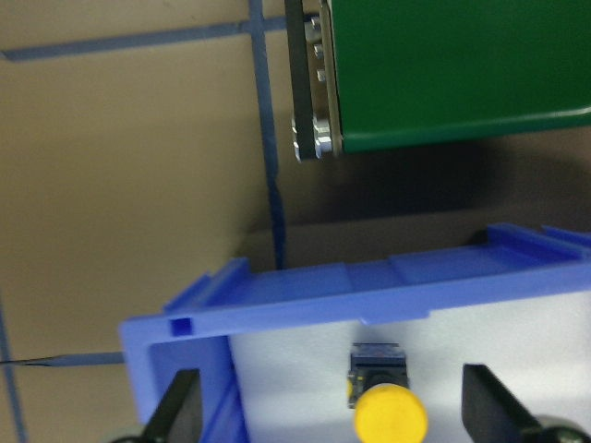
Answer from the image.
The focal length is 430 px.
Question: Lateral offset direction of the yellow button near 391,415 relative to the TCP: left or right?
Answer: Right.

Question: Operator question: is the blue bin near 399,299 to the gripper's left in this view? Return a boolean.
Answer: False

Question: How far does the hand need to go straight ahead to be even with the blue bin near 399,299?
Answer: 0.02 m.

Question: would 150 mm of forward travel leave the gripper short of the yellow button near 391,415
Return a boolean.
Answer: False

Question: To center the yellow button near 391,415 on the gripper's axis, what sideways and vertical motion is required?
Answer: 0.04 m to the right, 0.05 m down.

